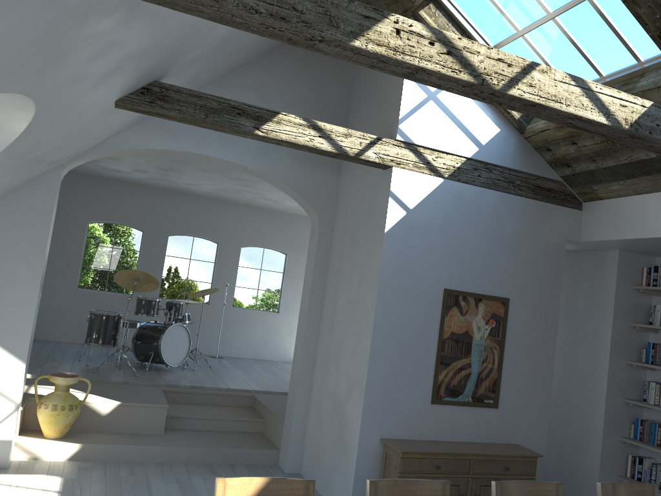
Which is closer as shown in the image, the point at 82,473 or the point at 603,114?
the point at 603,114

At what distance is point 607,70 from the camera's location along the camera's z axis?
476cm

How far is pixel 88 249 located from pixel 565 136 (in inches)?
323

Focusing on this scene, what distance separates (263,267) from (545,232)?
665 cm

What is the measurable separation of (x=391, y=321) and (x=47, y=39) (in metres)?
3.44

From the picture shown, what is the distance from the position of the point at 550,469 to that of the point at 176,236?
740cm

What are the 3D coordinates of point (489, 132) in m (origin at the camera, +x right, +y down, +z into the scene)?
(1.53, -1.11, 5.50)

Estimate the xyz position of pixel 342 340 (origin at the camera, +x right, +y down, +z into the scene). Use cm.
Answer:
(12, 90, 554)

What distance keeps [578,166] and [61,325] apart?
28.1ft

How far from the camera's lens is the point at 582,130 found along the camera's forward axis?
3.58 m

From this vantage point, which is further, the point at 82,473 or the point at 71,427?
the point at 71,427

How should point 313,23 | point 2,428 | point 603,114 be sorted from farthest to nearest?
point 2,428, point 603,114, point 313,23

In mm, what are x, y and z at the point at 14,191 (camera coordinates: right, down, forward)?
(-2832, -506, 5131)

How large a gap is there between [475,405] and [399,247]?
1658 mm

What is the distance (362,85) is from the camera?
20.0 feet

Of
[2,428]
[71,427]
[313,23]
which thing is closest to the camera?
[313,23]

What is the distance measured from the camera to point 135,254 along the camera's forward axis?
34.4 feet

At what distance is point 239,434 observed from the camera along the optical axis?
21.7 feet

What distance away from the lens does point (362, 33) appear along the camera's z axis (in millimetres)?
2849

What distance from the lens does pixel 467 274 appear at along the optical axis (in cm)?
535

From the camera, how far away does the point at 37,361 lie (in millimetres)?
7592

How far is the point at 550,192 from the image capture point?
578 cm

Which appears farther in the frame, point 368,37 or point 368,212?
point 368,212
